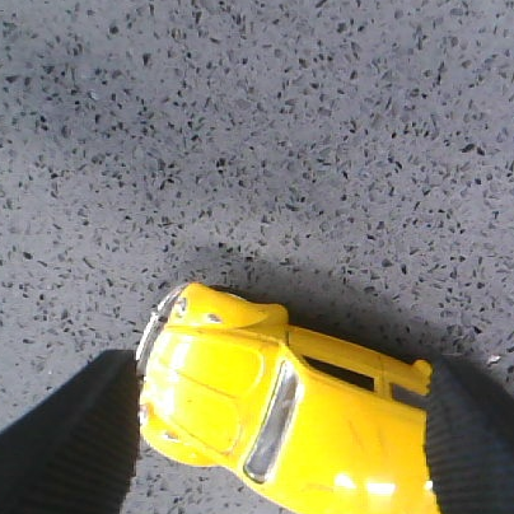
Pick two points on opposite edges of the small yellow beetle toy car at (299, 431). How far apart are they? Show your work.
True size ≈ 4.4 cm
Endpoints: (273, 500), (336, 339)
Apparent size = √((336 − 273)² + (500 − 339)²) = 173 px
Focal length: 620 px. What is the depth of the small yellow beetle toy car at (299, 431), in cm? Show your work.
Depth = focal length × true size / apparent size = 620 × 4.4 / 173 = 15.8 cm
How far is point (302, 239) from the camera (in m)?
0.19
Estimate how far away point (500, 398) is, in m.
0.10
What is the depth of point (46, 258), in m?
0.20
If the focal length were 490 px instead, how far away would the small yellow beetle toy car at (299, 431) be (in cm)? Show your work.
Depth = focal length × true size / apparent size = 490 × 4.4 / 173 = 12.5 cm
